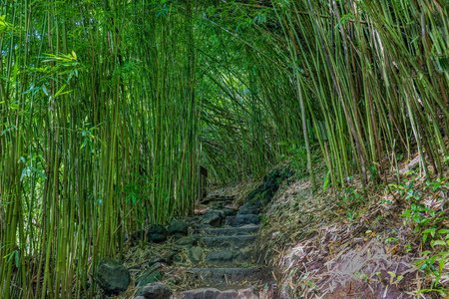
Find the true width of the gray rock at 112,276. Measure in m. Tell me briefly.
For the gray rock at 112,276, the width is 0.38m.
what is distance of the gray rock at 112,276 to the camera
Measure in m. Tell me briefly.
The camera is separated from the gray rock at 112,276 by 4.57m.
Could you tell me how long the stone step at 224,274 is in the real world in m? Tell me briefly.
In real life, the stone step at 224,274 is about 0.88m long.
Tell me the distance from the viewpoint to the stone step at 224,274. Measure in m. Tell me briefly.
The distance between the lens and the stone step at 224,274 is 4.77m.
